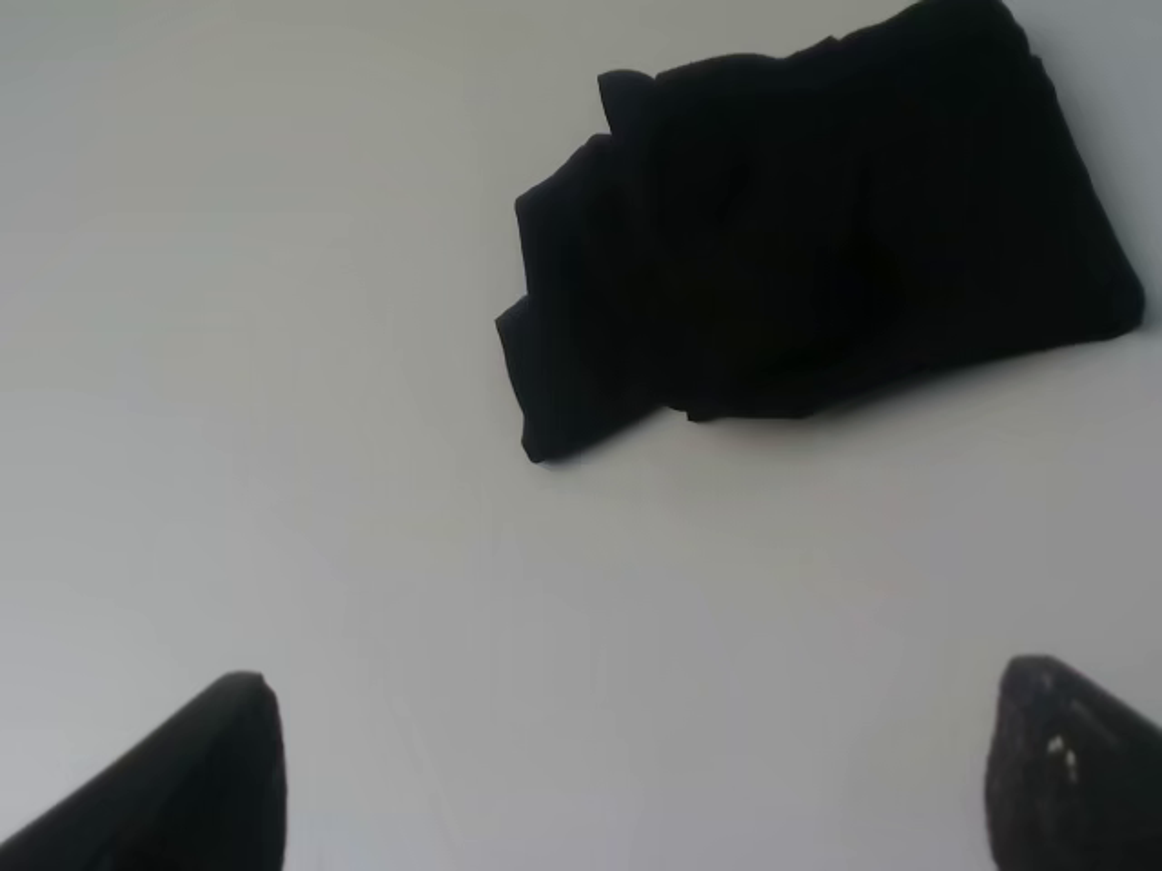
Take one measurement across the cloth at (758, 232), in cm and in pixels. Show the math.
Real size ≈ 23.0 cm
Opposite edges: (526, 285), (1079, 159)
Size in the image = sqrt((1079 - 526)^2 + (285 - 159)^2) = 567 px
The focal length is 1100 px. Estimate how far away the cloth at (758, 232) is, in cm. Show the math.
Distance = focal length * real size / size in the image = 1100 * 23.0 / 567 = 44.6 cm
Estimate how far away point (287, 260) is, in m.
0.50
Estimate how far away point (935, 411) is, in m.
0.46
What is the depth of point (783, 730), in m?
0.41
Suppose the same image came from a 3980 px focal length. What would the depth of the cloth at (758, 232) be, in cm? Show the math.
Distance = focal length * real size / size in the image = 3980 * 23.0 / 567 = 161.4 cm
